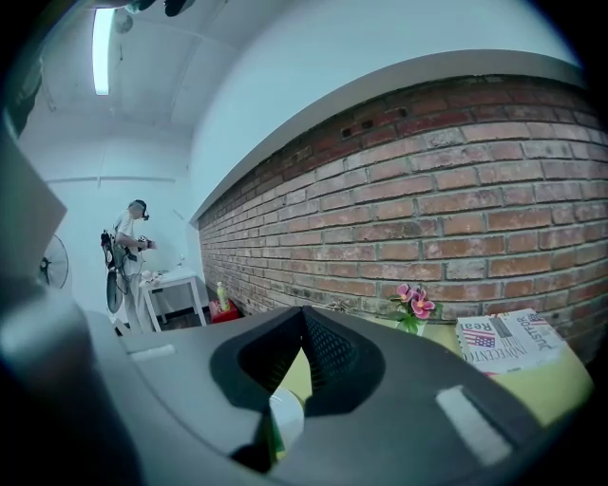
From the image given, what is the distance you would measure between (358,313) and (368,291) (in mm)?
93

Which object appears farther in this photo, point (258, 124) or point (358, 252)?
point (258, 124)

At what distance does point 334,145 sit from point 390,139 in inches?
7.50

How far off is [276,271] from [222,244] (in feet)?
2.59

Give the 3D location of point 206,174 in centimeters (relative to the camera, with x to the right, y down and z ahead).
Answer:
(-83.8, -56.0, 103.5)

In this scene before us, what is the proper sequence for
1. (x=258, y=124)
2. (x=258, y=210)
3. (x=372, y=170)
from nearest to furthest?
1. (x=372, y=170)
2. (x=258, y=124)
3. (x=258, y=210)

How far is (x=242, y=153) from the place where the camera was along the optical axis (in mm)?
593

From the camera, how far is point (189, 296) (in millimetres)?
1868

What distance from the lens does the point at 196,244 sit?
1.95m

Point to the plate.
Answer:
(288,416)

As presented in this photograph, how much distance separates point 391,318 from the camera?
275 millimetres

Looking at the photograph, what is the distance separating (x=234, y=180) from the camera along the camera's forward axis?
826 mm

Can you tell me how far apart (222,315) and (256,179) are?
97.7 cm

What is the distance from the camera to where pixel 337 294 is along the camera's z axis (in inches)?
19.35

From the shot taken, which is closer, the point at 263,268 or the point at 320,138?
the point at 320,138

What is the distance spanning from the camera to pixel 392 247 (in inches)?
14.42

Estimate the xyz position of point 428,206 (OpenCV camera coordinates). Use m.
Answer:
(0.320, -0.084, 0.296)

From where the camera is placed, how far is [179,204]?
5.915 ft
